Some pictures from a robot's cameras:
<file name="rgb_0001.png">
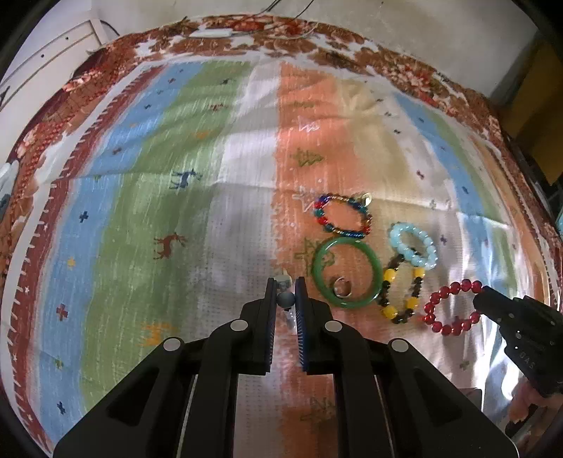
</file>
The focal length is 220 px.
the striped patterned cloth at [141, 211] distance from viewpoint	7 inches.
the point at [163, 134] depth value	10 inches.
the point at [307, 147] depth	11 inches.
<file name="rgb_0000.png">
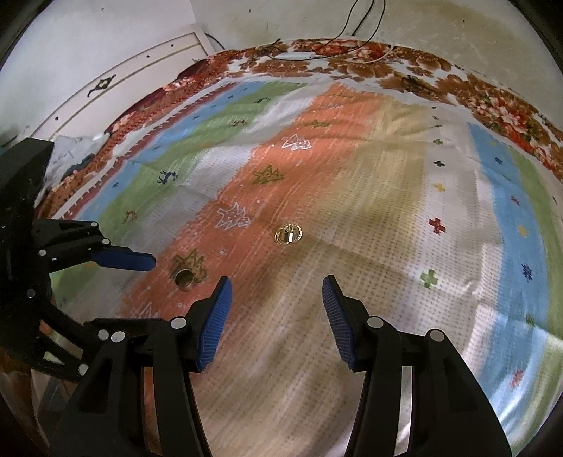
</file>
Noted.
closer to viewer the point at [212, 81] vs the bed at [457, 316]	The bed at [457, 316].
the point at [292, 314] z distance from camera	6 inches.
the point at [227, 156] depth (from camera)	11 inches.
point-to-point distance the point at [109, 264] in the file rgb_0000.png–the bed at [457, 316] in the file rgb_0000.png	11 inches.
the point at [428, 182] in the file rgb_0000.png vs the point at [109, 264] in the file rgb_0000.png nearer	The point at [109, 264] in the file rgb_0000.png.
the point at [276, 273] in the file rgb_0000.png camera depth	7 inches.
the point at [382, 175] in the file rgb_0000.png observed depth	9 inches.
